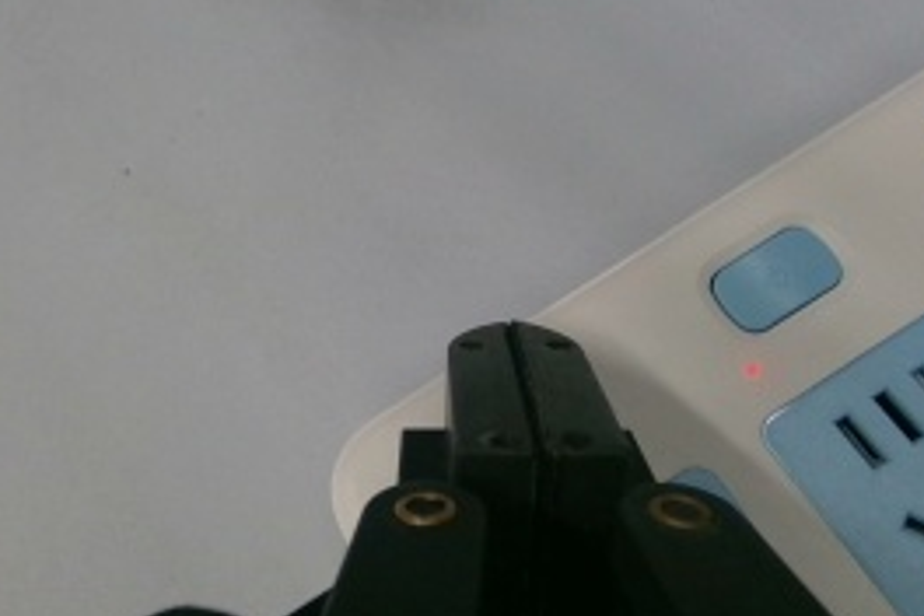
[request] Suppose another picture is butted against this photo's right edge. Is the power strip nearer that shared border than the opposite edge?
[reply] yes
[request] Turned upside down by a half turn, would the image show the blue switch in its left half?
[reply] yes
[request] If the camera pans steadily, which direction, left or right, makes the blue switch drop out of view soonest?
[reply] left
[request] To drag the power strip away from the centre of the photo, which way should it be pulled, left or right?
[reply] right
